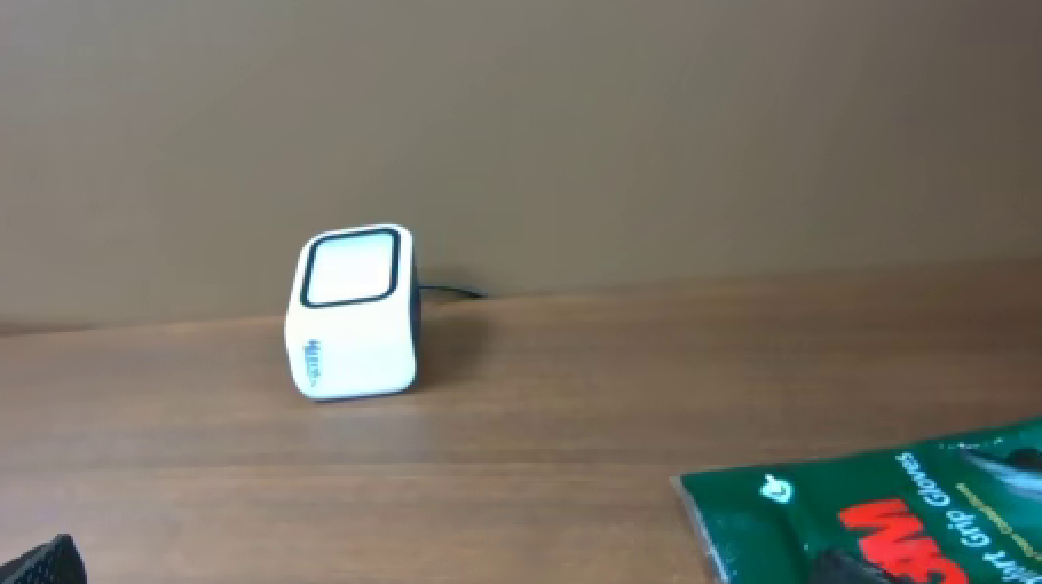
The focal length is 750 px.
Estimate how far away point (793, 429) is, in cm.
41.6
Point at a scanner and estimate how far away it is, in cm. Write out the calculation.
Location: (349, 312)
Endpoints: (287, 318), (417, 307)
Size in the image = sqrt((417 - 287)^2 + (318 - 307)^2) = 130 px
Real size ≈ 9.2 cm
Depth = focal length * real size / size in the image = 750 * 9.2 / 130 = 53.1 cm
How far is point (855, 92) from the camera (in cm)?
52.9
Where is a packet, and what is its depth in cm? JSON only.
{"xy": [958, 530], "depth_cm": 31.1}
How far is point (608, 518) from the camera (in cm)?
37.6
